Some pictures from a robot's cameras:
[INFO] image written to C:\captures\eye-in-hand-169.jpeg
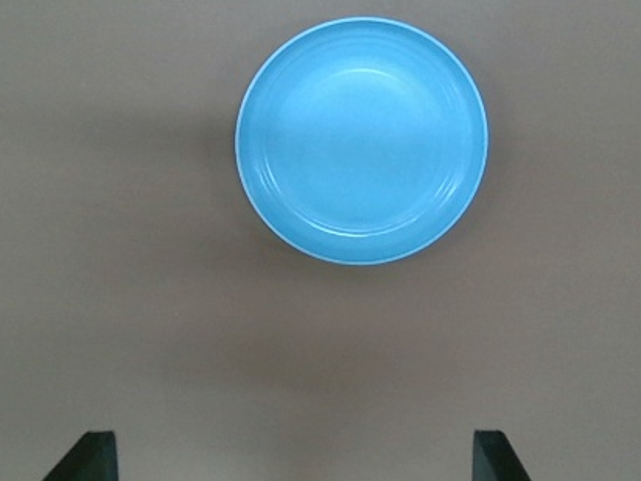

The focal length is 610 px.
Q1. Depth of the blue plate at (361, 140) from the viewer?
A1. 486 mm

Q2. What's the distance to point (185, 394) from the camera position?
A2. 576 mm

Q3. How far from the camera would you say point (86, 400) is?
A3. 578 mm

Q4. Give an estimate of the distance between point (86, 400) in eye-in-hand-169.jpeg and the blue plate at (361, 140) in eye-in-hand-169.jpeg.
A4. 356 mm

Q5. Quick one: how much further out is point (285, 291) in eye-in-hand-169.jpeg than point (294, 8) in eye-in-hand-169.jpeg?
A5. 85 mm

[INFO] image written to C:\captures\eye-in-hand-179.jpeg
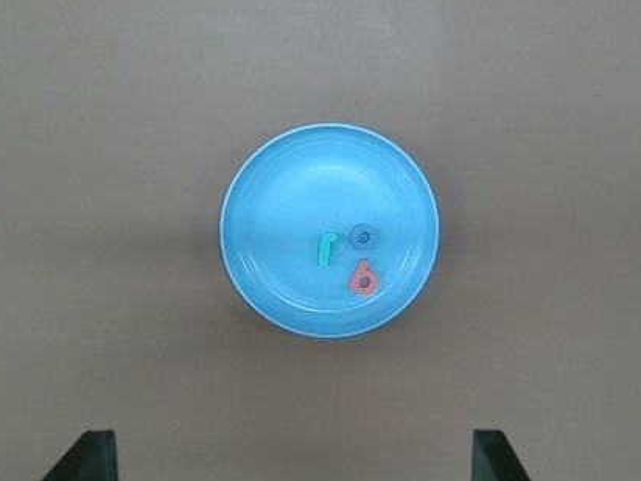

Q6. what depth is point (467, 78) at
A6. 543 mm

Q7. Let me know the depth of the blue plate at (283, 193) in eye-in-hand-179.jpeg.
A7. 557 mm

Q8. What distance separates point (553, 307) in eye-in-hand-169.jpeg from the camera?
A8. 548 mm

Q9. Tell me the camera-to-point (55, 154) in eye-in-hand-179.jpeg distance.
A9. 552 mm

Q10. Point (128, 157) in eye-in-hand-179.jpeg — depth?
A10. 554 mm

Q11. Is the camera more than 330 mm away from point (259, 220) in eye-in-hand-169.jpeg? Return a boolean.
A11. true

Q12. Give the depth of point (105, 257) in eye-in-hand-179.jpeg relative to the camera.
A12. 573 mm

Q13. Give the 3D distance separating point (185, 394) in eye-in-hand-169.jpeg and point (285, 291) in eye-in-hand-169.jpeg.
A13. 143 mm

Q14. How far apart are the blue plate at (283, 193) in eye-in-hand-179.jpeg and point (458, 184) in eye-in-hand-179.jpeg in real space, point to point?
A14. 163 mm

